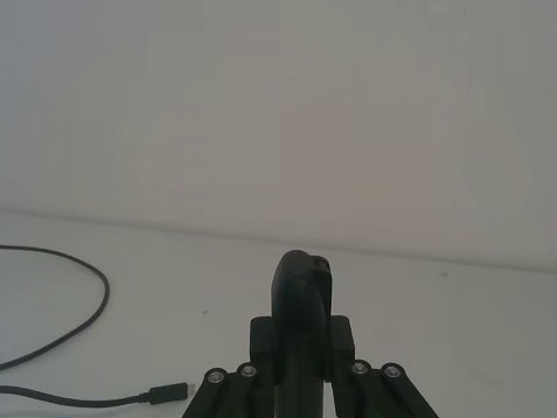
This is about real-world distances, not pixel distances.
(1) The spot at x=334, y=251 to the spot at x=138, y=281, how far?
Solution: 21.3 cm
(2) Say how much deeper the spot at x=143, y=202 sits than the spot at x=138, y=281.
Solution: 10.9 cm
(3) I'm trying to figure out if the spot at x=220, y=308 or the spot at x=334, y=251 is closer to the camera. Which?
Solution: the spot at x=220, y=308
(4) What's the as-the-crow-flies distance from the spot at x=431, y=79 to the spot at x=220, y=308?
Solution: 29.7 cm
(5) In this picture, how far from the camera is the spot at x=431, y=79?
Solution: 44.8 cm
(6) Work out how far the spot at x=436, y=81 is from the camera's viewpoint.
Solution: 44.8 cm
